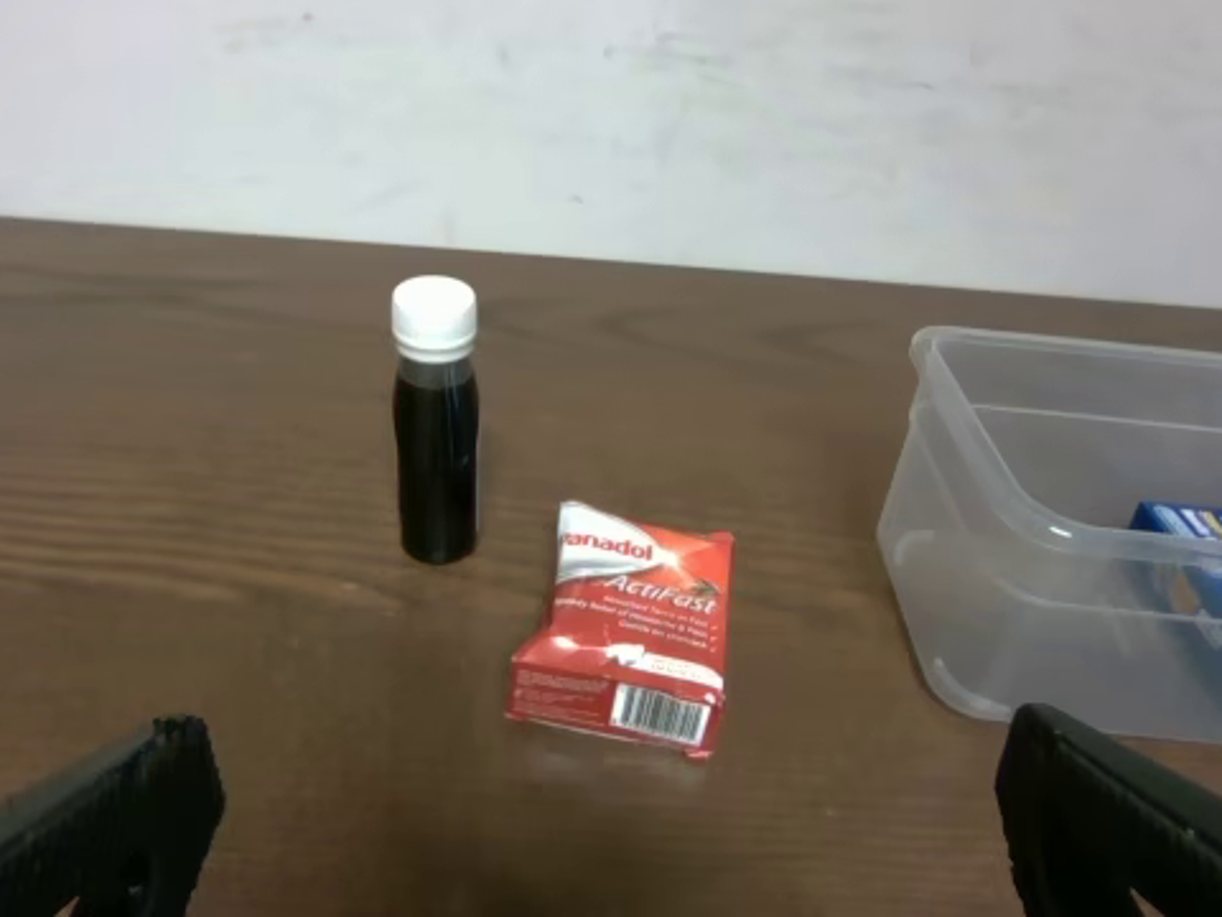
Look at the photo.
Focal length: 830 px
If I'm looking through this camera, how far away is the red sachet?
Approximately 27.6 centimetres.
width of the red sachet?
Approximately 6.2 centimetres.
what is distance of the white cap to the camera
Approximately 28.3 centimetres.
What is the true 3D distance from the white cap near (436, 317) to the container near (966, 587)?
Approximately 20.4 centimetres.
